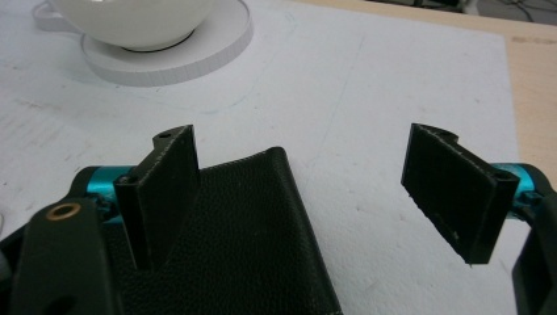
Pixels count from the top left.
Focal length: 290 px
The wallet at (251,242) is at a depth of 141 millimeters.
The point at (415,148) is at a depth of 101 millimeters.
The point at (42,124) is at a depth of 219 millimeters.
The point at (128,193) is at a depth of 70 millimeters.
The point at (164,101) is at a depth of 228 millimeters.
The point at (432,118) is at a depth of 204 millimeters.
